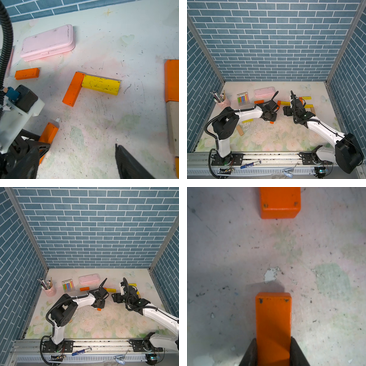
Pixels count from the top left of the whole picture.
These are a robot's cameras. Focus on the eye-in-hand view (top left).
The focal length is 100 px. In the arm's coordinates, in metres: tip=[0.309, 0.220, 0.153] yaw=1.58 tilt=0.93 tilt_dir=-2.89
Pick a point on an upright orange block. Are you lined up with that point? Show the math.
Upright orange block: at (175, 80)
Going straight down, the gripper lands at: (95, 146)
Error right in the image ≈ 0.171 m
Error up in the image ≈ 0.114 m
Image right, in the arm's axes = (cos(yaw), sin(yaw)) = (cos(1.58), sin(1.58)) = (-0.009, 1.000)
Image up, in the arm's axes = (-sin(yaw), cos(yaw)) = (-1.000, -0.009)
Move = error right × image right + error up × image up = 0.171 × (-0.009, 1.000) + 0.114 × (-1.000, -0.009) = (-0.116, 0.170) m
New position = tip + move = (0.309, 0.220) + (-0.116, 0.170) = (0.193, 0.390) m
Length of the move = √((-0.116)² + 0.170²) = 0.206 m
Lined up (within 0.02 m)? 0.206 ≥ 0.02, so no
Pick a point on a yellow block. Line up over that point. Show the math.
Yellow block: at (100, 84)
Going straight down, the gripper lands at: (95, 146)
Error right in the image ≈ 0.025 m
Error up in the image ≈ 0.129 m
Image right, in the arm's axes = (cos(yaw), sin(yaw)) = (cos(1.58), sin(1.58)) = (-0.009, 1.000)
Image up, in the arm's axes = (-sin(yaw), cos(yaw)) = (-1.000, -0.009)
Move = error right × image right + error up × image up = 0.025 × (-0.009, 1.000) + 0.129 × (-1.000, -0.009) = (-0.129, 0.024) m
New position = tip + move = (0.309, 0.220) + (-0.129, 0.024) = (0.180, 0.244) m
Length of the move = √((-0.129)² + 0.024²) = 0.131 m
Lined up before moving (within 0.02 m)? 0.131 ≥ 0.02, so no
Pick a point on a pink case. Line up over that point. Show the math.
Pink case: at (48, 42)
Going straight down, the gripper lands at: (95, 146)
Error right in the image ≈ -0.128 m
Error up in the image ≈ 0.292 m
Image right, in the arm's axes = (cos(yaw), sin(yaw)) = (cos(1.58), sin(1.58)) = (-0.009, 1.000)
Image up, in the arm's axes = (-sin(yaw), cos(yaw)) = (-1.000, -0.009)
Move = error right × image right + error up × image up = -0.128 × (-0.009, 1.000) + 0.292 × (-1.000, -0.009) = (-0.291, -0.131) m
New position = tip + move = (0.309, 0.220) + (-0.291, -0.131) = (0.018, 0.089) m
Length of the move = √((-0.291)² + (-0.131)²) = 0.319 m
Lined up before moving (within 0.02 m)? 0.319 ≥ 0.02, so no
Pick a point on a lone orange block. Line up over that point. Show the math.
Lone orange block: at (27, 74)
Going straight down, the gripper lands at: (95, 146)
Error right in the image ≈ -0.211 m
Error up in the image ≈ 0.203 m
Image right, in the arm's axes = (cos(yaw), sin(yaw)) = (cos(1.58), sin(1.58)) = (-0.009, 1.000)
Image up, in the arm's axes = (-sin(yaw), cos(yaw)) = (-1.000, -0.009)
Move = error right × image right + error up × image up = -0.211 × (-0.009, 1.000) + 0.203 × (-1.000, -0.009) = (-0.201, -0.213) m
New position = tip + move = (0.309, 0.220) + (-0.201, -0.213) = (0.108, 0.007) m
Length of the move = √((-0.201)² + (-0.213)²) = 0.293 m
Lined up before moving (within 0.02 m)? 0.293 ≥ 0.02, so no
